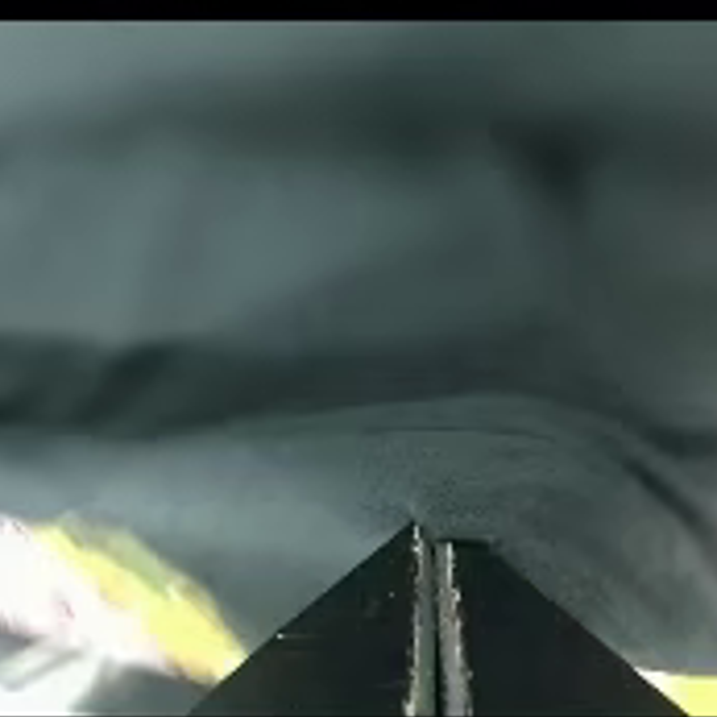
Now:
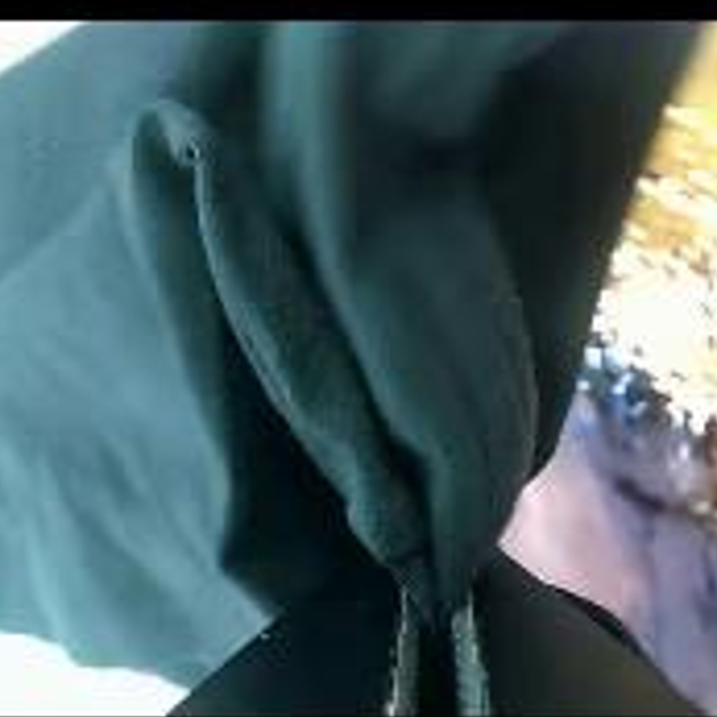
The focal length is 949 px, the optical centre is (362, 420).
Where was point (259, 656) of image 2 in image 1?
on the gripper
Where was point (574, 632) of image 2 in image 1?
on the gripper
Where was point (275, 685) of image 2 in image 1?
on the gripper
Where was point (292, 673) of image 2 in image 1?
on the gripper
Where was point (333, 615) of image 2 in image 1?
on the gripper
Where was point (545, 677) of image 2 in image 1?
on the gripper
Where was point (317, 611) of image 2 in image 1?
on the gripper
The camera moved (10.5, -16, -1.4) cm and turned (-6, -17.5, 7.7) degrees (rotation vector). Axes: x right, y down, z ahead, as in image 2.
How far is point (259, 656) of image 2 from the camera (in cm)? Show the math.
Same point in image 1: it moves with the camera, so can't triangulate
Depth ≈ 11.6 cm
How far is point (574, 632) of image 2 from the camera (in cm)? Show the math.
Same point in image 1: it moves with the camera, so can't triangulate
Depth ≈ 12.6 cm
